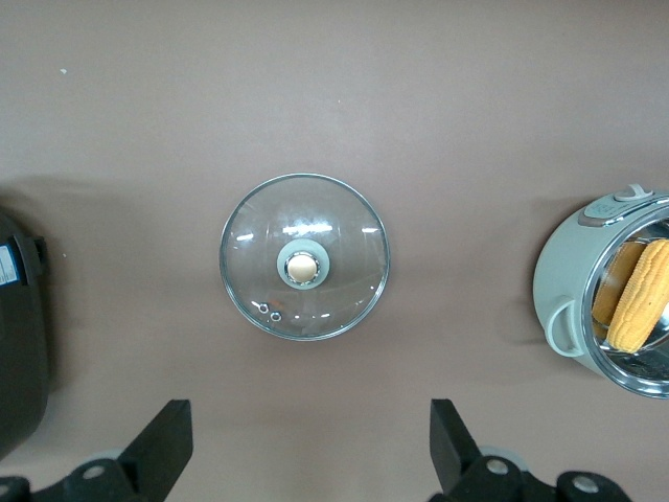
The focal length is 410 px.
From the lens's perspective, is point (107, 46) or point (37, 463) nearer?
point (107, 46)

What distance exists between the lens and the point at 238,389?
61.0 cm

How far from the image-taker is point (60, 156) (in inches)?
21.36

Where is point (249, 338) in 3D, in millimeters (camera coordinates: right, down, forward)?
(-130, 122, 596)

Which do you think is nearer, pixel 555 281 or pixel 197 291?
pixel 555 281

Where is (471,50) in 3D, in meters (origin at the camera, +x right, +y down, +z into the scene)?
(0.178, -0.272, 0.533)

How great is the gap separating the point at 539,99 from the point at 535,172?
0.316 ft

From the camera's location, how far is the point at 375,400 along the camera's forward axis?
24.36 inches

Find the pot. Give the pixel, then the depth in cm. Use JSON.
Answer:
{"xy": [570, 288], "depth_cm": 50.0}

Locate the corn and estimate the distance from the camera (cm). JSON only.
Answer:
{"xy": [638, 297], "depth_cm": 49.4}

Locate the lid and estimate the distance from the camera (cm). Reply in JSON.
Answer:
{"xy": [304, 258], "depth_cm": 51.8}

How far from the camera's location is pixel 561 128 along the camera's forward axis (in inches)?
21.81

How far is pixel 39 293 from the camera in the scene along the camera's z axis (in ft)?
1.74

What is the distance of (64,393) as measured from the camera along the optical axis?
0.60 meters

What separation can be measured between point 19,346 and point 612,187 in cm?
83.2

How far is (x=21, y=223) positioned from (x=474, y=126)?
638mm

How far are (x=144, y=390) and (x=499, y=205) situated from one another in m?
0.59

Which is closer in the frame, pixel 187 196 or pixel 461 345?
pixel 187 196

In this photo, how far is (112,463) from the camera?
0.11 metres

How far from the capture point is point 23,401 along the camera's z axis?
1.758 feet
